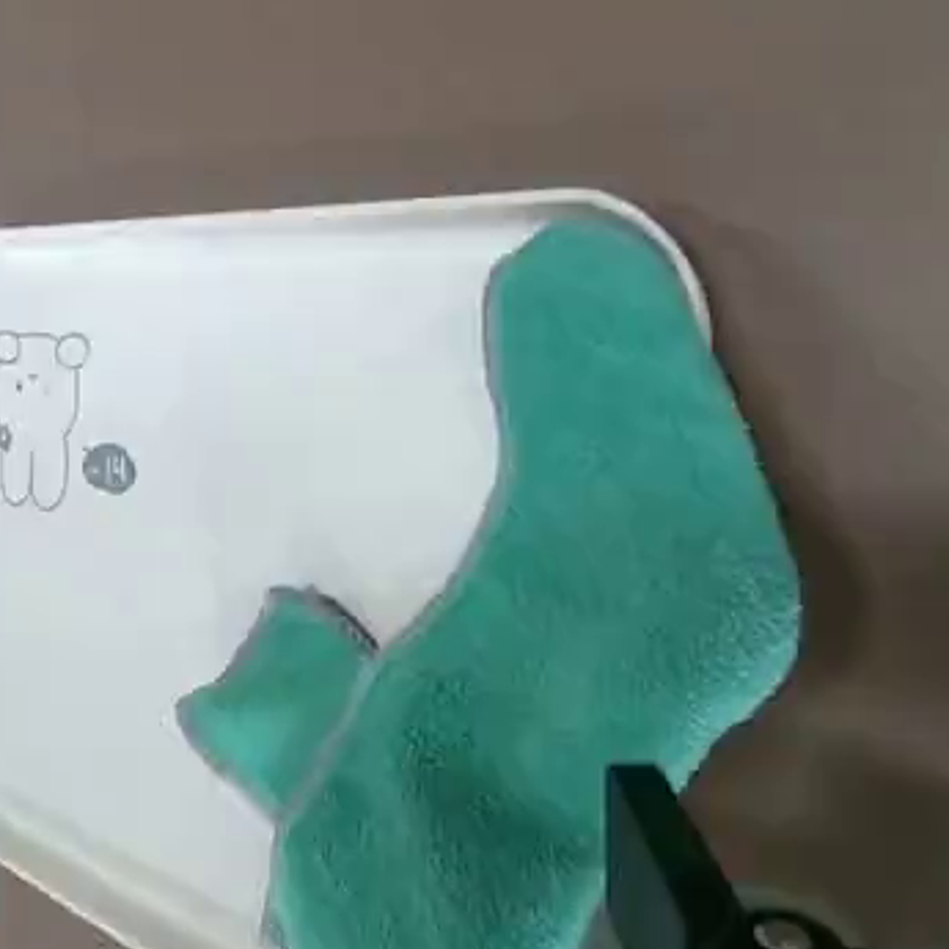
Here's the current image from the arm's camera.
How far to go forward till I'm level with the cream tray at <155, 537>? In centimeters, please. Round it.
approx. 18 cm

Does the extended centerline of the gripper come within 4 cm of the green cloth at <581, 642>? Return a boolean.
false

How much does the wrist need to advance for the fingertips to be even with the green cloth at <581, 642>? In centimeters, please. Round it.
approx. 5 cm

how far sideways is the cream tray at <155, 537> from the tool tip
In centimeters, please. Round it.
6 cm left

